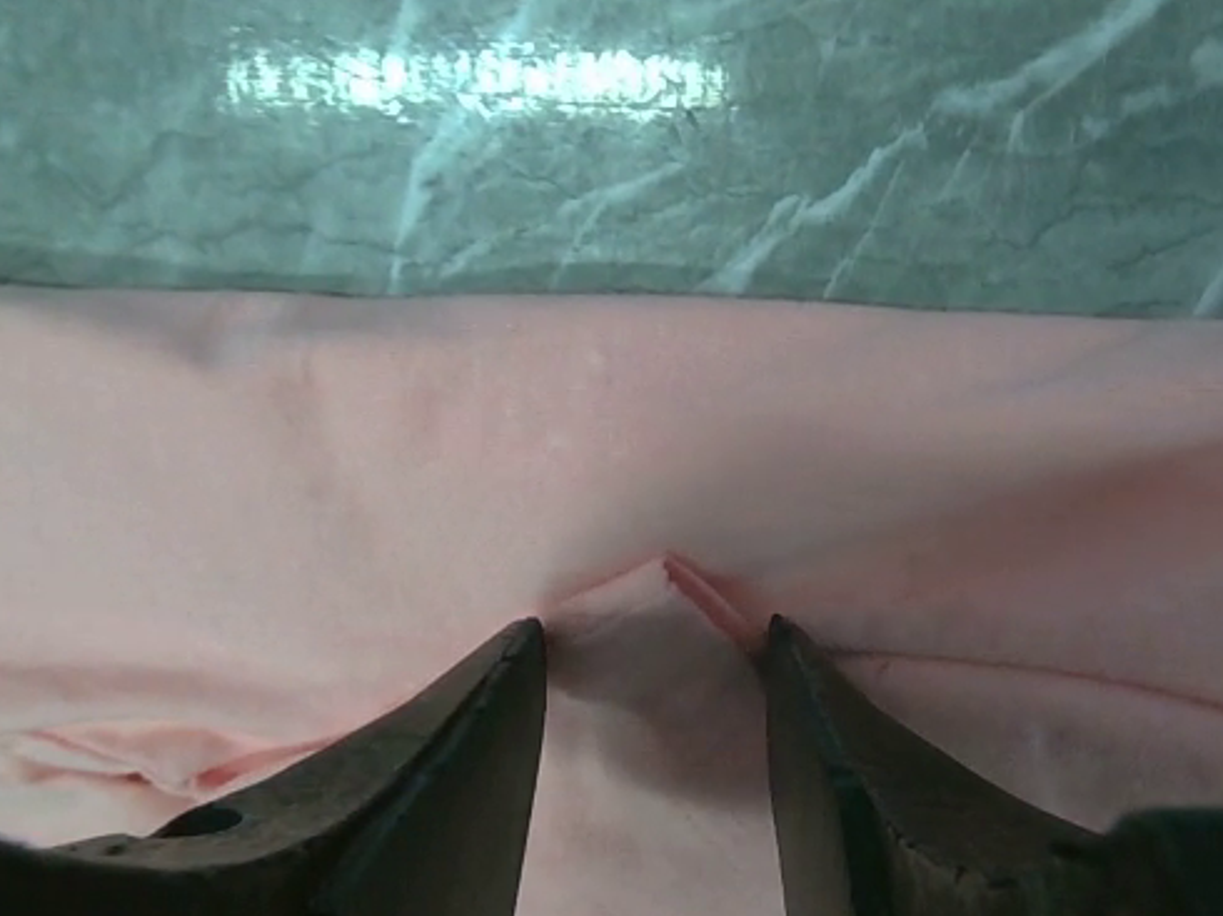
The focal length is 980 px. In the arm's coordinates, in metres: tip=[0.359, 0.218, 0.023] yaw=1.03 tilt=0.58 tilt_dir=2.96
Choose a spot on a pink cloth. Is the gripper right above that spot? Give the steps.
Pink cloth: pixel (1146, 562)
Where the gripper would land: (651, 648)
Error right in the image ≈ 0.068 m
Error up in the image ≈ 0.019 m
Image right, in the arm's axes = (cos(yaw), sin(yaw)) = (cos(1.03), sin(1.03)) = (0.515, 0.857)
Image up, in the arm's axes = (-sin(yaw), cos(yaw)) = (-0.857, 0.515)
Move = error right * image right + error up * image up = 0.068 * (0.515, 0.857) + 0.019 * (-0.857, 0.515) = (0.019, 0.068) m
Target = tip + move = (0.359, 0.218) + (0.019, 0.068) = (0.378, 0.286) m
Length of the move = sqrt(0.019^2 + 0.068^2) = 0.071 m
Lined up (within 0.02 m)? 0.071 >= 0.02, so no
